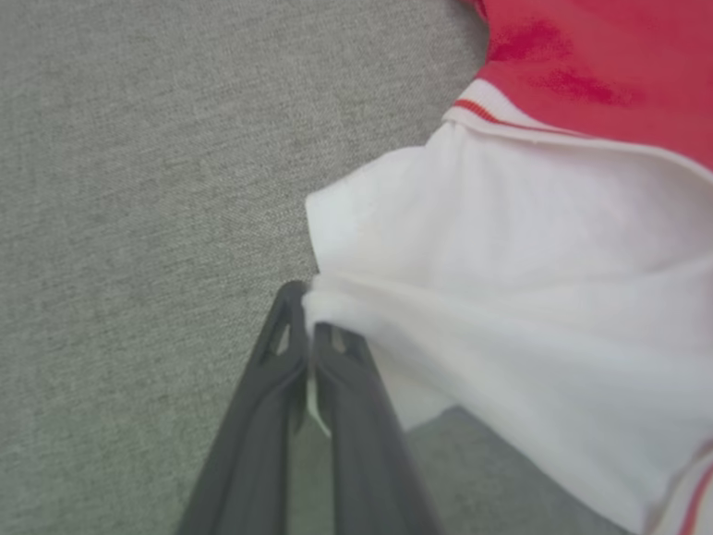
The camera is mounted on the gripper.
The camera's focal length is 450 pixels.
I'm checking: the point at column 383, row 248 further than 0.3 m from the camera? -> no
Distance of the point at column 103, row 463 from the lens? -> 11.7 cm
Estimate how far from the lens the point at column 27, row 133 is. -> 15.0 cm
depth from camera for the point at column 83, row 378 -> 12.3 cm
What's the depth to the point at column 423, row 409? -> 11.8 cm
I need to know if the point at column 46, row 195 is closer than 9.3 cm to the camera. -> no
